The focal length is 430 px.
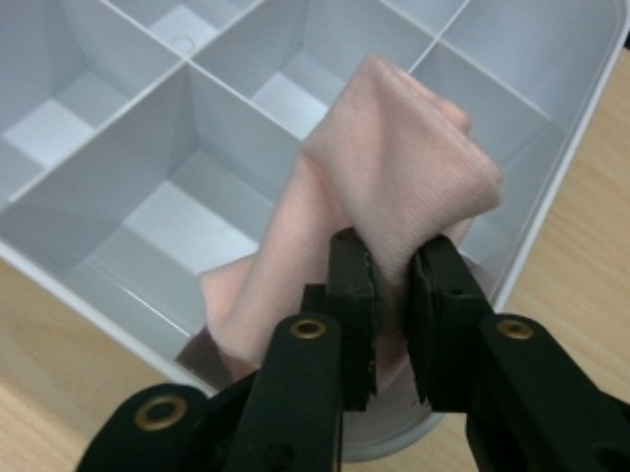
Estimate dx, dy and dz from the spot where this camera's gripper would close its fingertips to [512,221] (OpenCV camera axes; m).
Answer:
(0.048, -0.011, 0.027)

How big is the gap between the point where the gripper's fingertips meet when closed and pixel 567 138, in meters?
0.084

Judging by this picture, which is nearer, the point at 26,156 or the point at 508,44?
the point at 26,156

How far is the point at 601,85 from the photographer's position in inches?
5.72

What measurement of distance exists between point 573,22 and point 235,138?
169 mm

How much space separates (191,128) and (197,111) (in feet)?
0.039

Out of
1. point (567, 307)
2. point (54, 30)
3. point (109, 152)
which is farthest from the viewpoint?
point (567, 307)

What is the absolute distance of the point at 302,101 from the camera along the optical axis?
217 mm

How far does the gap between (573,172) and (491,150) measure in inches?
3.09

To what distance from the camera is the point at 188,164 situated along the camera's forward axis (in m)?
0.193

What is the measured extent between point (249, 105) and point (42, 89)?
0.102m

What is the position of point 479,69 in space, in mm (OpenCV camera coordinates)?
(68, -69, 171)

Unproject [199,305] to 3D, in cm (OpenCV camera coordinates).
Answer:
(-4.5, 2.8, 17.3)

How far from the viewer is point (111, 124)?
5.39 inches

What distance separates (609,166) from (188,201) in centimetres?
24.1

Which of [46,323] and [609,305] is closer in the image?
[46,323]

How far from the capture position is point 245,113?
0.491ft

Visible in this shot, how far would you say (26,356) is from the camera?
0.522ft

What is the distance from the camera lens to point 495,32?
22.4 cm

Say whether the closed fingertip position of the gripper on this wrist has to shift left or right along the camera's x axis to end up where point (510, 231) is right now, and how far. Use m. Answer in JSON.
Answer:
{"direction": "right", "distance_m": 0.046}

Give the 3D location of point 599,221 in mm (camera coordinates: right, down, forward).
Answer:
(161, -8, 228)

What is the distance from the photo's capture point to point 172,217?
0.605 ft

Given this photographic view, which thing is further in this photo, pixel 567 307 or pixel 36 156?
pixel 567 307

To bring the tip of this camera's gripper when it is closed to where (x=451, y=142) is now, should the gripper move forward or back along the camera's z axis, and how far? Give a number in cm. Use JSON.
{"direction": "back", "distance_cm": 3.3}

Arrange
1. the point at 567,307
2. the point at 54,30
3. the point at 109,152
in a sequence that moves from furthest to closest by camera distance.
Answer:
1. the point at 567,307
2. the point at 54,30
3. the point at 109,152

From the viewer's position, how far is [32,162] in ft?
0.599

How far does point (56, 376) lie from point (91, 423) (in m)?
0.021
